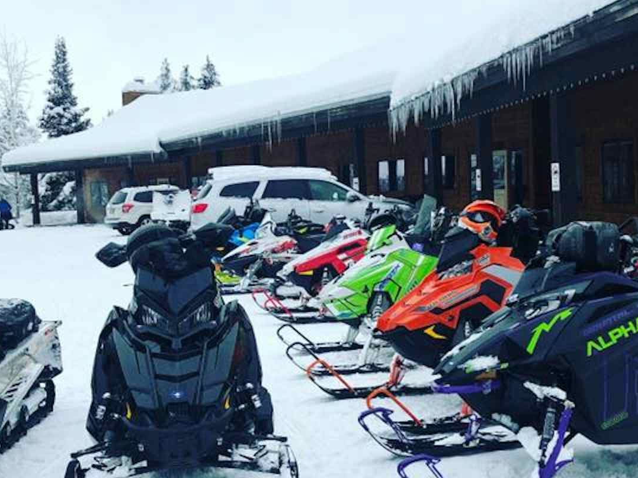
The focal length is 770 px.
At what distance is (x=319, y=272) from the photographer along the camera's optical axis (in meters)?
7.93

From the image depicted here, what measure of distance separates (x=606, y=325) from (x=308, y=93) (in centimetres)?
1642

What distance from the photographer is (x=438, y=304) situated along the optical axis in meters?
4.60

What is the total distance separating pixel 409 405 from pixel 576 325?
1.78 m

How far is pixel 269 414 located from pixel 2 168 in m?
33.3

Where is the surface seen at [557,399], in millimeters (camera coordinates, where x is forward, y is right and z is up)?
(3227, 999, -670)

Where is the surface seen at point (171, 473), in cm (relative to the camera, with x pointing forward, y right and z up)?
(375, -72, -115)

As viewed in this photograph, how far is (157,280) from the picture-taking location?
11.0ft

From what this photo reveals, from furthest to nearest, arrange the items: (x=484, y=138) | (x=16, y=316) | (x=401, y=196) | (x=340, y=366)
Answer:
1. (x=401, y=196)
2. (x=484, y=138)
3. (x=340, y=366)
4. (x=16, y=316)

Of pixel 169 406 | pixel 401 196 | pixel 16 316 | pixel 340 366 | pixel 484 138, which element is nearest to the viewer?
pixel 169 406

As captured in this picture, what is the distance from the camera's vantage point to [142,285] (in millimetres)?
3363

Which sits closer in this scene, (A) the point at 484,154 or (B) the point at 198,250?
(B) the point at 198,250

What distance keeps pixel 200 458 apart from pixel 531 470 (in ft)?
5.17

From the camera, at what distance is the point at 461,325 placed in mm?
4628

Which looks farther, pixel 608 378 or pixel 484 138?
pixel 484 138

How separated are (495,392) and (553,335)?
14.9 inches

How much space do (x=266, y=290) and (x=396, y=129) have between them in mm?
7867

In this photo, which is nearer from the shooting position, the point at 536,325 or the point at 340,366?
the point at 536,325

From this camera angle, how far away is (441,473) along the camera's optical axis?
11.8 feet

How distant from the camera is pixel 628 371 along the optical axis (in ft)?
10.8

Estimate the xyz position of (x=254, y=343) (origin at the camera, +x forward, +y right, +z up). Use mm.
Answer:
(3638, -306, -495)

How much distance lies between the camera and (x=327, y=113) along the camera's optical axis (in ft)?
58.2

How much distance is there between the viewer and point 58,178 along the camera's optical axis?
41.5 meters
